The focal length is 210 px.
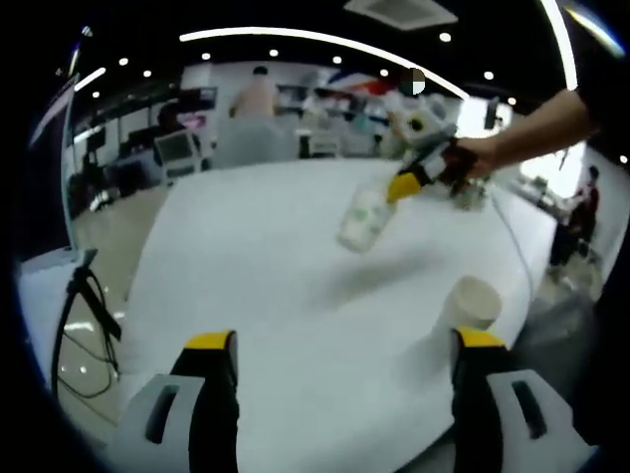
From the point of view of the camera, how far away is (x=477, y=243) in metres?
0.491

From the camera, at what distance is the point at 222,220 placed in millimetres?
536

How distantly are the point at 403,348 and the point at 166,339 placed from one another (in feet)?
1.155

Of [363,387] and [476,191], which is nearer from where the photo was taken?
[363,387]

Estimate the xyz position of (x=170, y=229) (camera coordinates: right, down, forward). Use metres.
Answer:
(-0.404, -0.021, 0.490)

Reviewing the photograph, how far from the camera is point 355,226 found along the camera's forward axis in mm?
272

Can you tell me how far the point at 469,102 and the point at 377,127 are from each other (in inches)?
107.30

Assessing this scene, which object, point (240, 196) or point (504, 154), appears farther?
point (240, 196)

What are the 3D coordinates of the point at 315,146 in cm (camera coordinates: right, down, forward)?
(-0.6, -125.8, 280.0)

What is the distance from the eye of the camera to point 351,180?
0.867 metres

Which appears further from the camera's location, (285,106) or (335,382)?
(285,106)

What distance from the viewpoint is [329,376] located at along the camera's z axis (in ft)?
0.718

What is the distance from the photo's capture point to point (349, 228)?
0.900ft

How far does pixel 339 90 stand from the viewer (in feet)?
14.232

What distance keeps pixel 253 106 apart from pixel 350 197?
1980 millimetres

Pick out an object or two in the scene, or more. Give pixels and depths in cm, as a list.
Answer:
- white table (297, 266): 39.7 cm

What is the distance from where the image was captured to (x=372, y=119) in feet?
15.157

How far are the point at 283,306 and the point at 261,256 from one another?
0.447 ft
